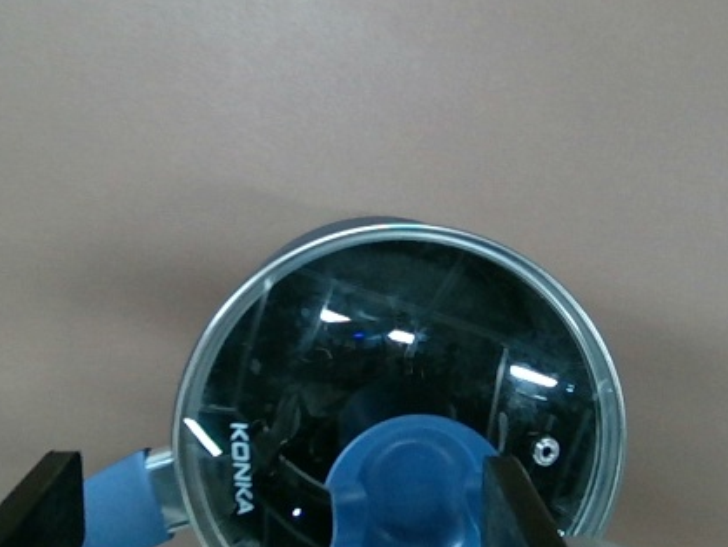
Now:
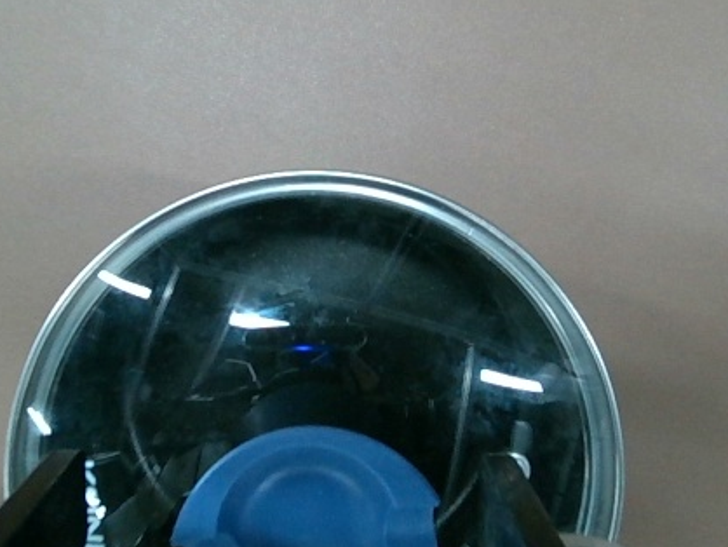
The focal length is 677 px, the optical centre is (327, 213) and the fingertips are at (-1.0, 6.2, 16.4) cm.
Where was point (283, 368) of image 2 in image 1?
[370, 357]
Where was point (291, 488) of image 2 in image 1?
[403, 454]
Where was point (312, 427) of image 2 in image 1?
[422, 415]
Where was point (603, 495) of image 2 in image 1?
[607, 472]
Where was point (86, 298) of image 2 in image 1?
[237, 309]
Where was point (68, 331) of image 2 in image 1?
[224, 330]
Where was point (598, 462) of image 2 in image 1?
[605, 447]
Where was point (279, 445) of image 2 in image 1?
[399, 426]
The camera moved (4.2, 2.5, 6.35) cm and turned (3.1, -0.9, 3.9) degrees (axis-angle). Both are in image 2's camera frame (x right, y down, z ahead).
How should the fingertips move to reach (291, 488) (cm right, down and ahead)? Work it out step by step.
Same point in image 1: (403, 454)
Lens distortion: small
Without the rotation = (403, 454) rotated by (-3.1, 0.9, -3.9) degrees = (433, 490)
Shift in x = 433 - 291 = 142 px
Pixels from centre = 433 - 327 = 106 px
Depth = (focal length * move right - pixels from centre * move ahead) / shift = (677 * 4.2 - 106 * 6.35) / 142 = (2843.4 - 673.1) / 142 = 2170.3 / 142 = 15.3 cm
Right of the camera = (x - centre x) * depth / focal length = (291 - 327) * 15.3 / 677 = -0.8 cm
Down from the camera = (y - centre y) * depth / focal length = (488 - 213) * 15.3 / 677 = 6.2 cm
Offset = (right, down, depth) - fingertips = (-0.8, 6.2, 15.3) - (-1.0, 6.2, 16.4) = (0.2, 0.0, -1.1) cm
Between the fingers? yes
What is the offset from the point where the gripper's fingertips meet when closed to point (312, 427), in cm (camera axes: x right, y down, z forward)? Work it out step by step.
Same point in image 1: (422, 415)
Lens distortion: small
Without the rotation = (422, 415) rotated by (-3.1, 0.9, -3.9) degrees = (450, 449)
Shift in x = 450 - 312 = 138 px
Pixels from centre = 450 - 327 = 123 px
Depth = (focal length * move right - pixels from centre * move ahead) / shift = (677 * 4.2 - 123 * 6.35) / 138 = (2843.4 - 781.05) / 138 = 2062.35 / 138 = 14.9 cm
Right of the camera = (x - centre x) * depth / focal length = (312 - 327) * 14.9 / 677 = -0.3 cm
Down from the camera = (y - centre y) * depth / focal length = (427 - 213) * 14.9 / 677 = 4.7 cm
Offset = (right, down, depth) - fingertips = (-0.3, 4.7, 14.9) - (-1.0, 6.2, 16.4) = (0.7, -1.5, -1.5) cm
Between the fingers? maybe
